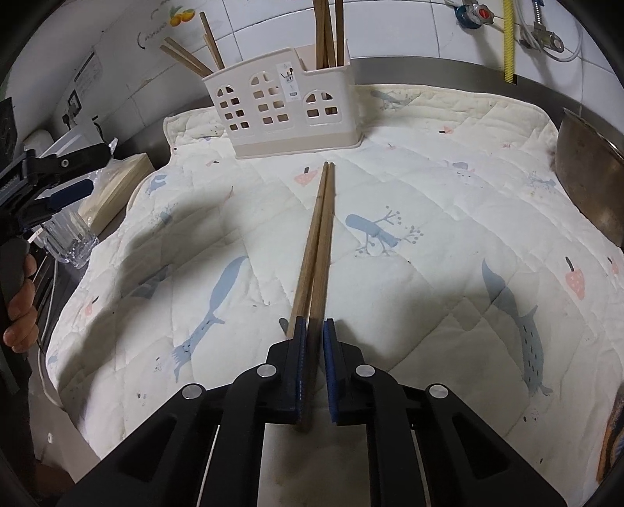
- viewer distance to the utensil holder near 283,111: 249 millimetres.
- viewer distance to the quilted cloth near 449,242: 148 millimetres.
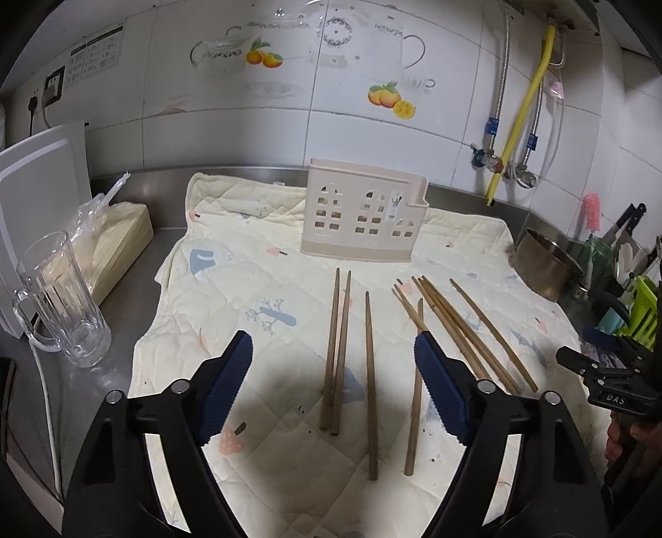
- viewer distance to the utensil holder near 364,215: 370 millimetres.
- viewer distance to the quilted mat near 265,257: 378 millimetres.
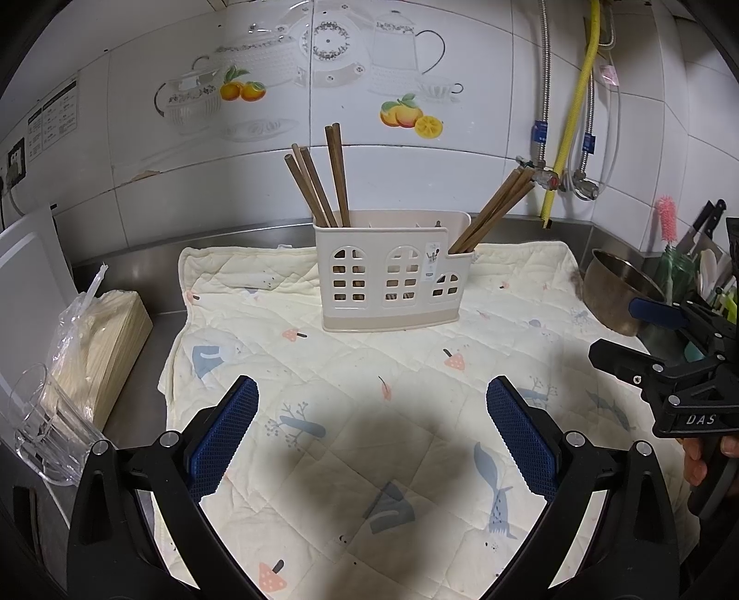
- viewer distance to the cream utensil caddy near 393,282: 333 millimetres.
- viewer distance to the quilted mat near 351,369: 314 millimetres.
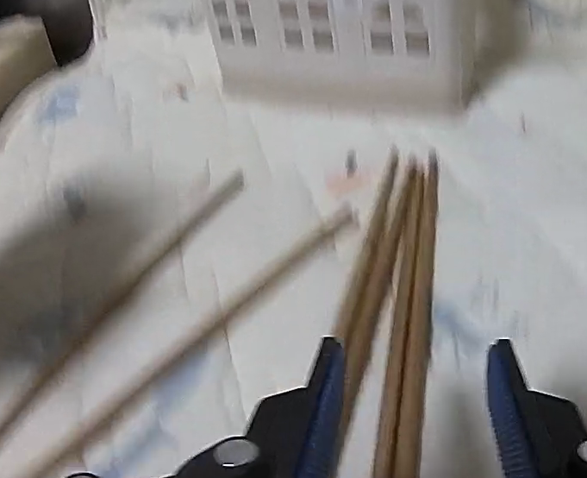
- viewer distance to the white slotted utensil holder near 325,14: 305 millimetres.
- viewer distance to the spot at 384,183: 281 millimetres.
